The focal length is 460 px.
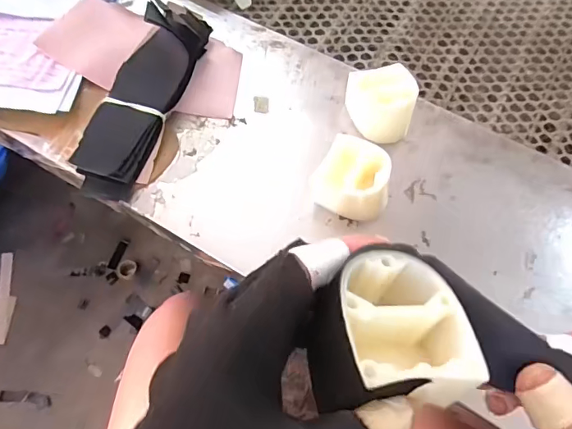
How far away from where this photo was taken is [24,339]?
1058mm

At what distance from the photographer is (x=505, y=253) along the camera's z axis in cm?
36.8

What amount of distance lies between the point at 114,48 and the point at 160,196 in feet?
0.598

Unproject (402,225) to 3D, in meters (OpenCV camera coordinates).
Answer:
(0.095, 0.009, 0.374)

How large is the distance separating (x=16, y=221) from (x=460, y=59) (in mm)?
1087

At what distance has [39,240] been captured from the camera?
1124 mm

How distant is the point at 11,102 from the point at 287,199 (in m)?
0.263

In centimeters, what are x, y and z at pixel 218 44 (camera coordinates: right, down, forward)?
(-6.6, -16.6, 44.6)

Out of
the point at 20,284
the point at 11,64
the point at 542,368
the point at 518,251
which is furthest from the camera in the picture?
the point at 20,284

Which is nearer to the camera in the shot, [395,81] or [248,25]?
[395,81]

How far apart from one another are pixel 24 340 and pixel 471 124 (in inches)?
42.22

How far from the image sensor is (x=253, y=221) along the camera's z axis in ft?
1.247

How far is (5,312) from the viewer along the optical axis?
41.62 inches

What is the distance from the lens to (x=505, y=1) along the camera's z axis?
1.734 feet

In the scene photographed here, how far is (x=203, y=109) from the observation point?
0.420m

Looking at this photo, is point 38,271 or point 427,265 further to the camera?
point 38,271

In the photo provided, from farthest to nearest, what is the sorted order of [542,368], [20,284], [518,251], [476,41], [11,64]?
[20,284] > [476,41] > [11,64] > [518,251] > [542,368]

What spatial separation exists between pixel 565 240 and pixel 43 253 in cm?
110.8

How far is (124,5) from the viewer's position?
0.481 meters

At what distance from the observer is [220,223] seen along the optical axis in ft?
1.232

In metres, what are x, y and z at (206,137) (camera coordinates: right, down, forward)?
(-0.071, -0.069, 0.408)

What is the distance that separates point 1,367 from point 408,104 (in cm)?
107.8

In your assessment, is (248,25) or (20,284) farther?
(20,284)
